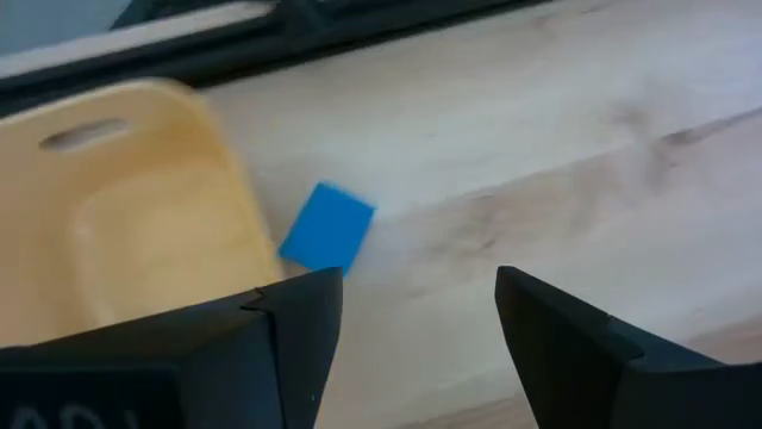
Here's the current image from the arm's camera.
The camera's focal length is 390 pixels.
Quick one: is the blue block at column 328, row 230 leftward of the tool tip?
1: Yes
2: No
-> 1
how far in front of the tool tip is the blue block at column 328, row 230, along the approach
1: 43 mm
2: 75 mm
-> 2
